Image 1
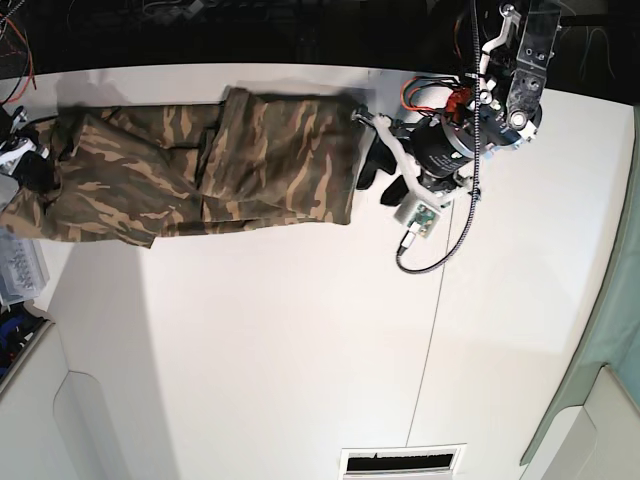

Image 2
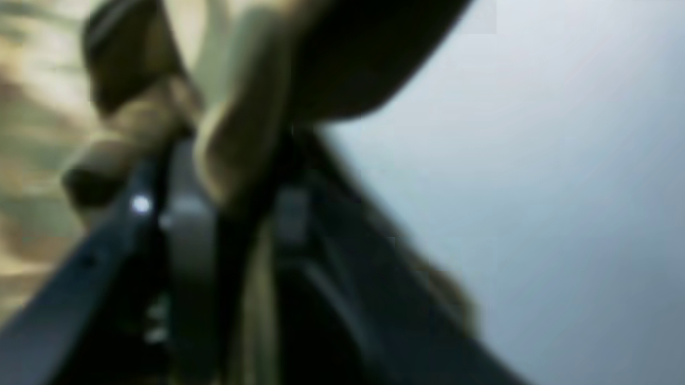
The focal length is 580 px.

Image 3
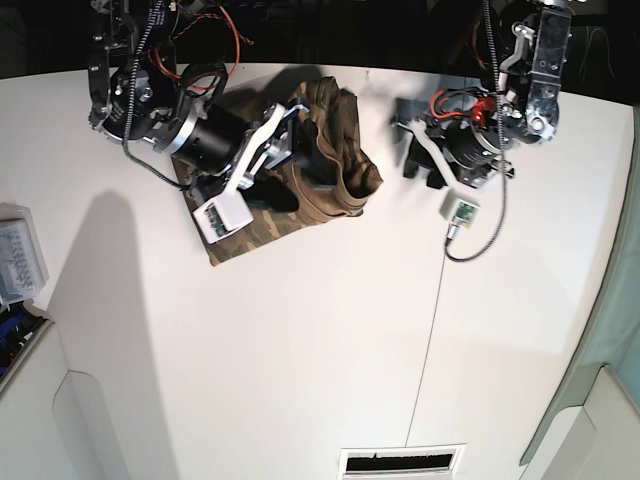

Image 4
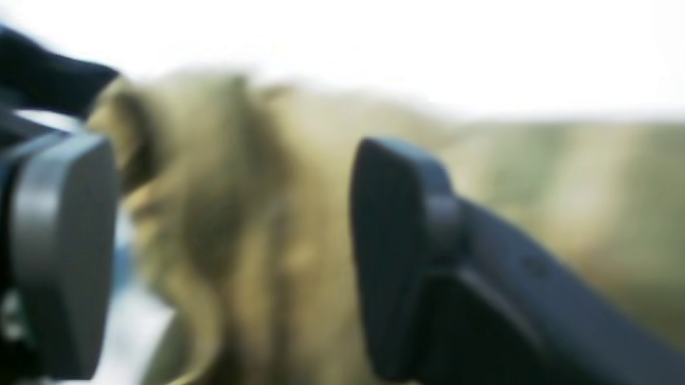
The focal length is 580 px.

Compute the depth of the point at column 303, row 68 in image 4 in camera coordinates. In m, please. Approximately 0.291 m.
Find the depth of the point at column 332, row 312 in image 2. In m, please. Roughly 0.075 m.
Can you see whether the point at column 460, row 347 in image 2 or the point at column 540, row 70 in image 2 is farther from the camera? My answer is the point at column 540, row 70 in image 2.
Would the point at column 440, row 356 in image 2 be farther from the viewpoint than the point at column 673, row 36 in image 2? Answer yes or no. no
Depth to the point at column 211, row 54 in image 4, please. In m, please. Around 0.307 m.
